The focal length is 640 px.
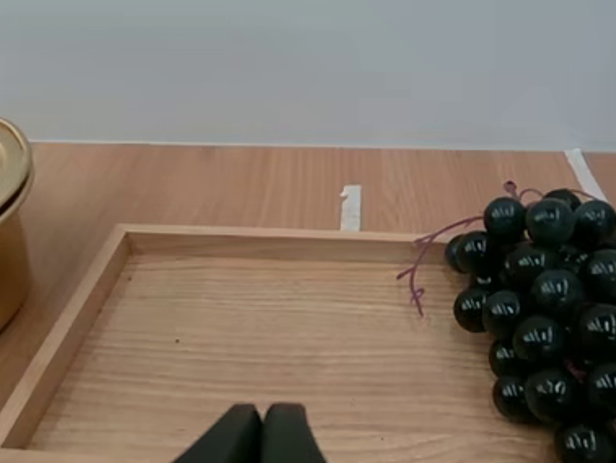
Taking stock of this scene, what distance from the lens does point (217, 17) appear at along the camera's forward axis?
0.438 m

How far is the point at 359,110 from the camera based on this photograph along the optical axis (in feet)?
1.533

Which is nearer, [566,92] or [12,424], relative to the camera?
[12,424]

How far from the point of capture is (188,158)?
475 mm

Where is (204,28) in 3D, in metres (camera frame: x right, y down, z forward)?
(-0.070, -0.139, 0.443)

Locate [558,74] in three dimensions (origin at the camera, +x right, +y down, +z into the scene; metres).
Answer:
(0.175, -0.110, 0.438)

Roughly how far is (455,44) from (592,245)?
20.1 centimetres

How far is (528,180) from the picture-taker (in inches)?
17.15

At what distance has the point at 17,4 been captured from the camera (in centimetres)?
44.5

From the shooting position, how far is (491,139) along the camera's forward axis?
1.543 ft

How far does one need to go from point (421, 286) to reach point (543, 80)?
0.674 ft

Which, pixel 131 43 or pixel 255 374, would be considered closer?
pixel 255 374

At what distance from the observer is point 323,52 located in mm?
445

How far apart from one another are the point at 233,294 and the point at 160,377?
63 mm

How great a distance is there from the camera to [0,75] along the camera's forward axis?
477mm

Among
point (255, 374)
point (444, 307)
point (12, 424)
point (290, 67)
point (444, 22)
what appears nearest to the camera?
point (12, 424)

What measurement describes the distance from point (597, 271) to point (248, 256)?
18.1 centimetres

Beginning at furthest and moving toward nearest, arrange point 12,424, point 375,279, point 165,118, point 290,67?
point 165,118 → point 290,67 → point 375,279 → point 12,424

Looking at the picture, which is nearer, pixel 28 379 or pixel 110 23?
pixel 28 379

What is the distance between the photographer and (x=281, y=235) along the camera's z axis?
347 millimetres

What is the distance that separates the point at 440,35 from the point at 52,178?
0.287m

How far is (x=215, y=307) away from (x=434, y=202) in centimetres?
16.9

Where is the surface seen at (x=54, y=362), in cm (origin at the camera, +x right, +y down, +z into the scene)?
(-11.0, 5.7, 27.7)
